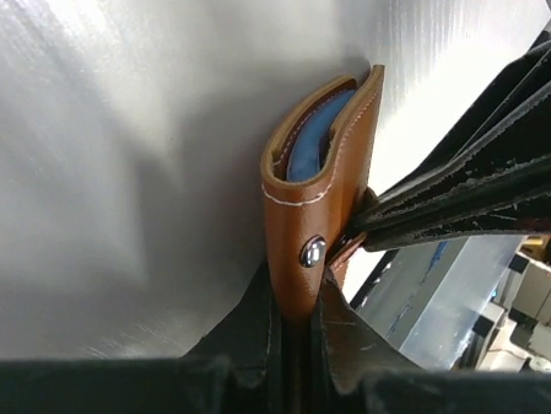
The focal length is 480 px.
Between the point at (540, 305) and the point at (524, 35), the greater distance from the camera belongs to the point at (540, 305).
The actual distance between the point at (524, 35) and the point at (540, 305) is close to 3298 mm.
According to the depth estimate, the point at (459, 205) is 128 mm from the camera.
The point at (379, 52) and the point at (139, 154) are 90 mm apart.
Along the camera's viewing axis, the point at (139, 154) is 92 mm out.
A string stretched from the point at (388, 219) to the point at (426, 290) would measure 203 mm.
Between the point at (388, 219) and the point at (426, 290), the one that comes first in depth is the point at (388, 219).
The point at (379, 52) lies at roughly 148 mm from the camera.
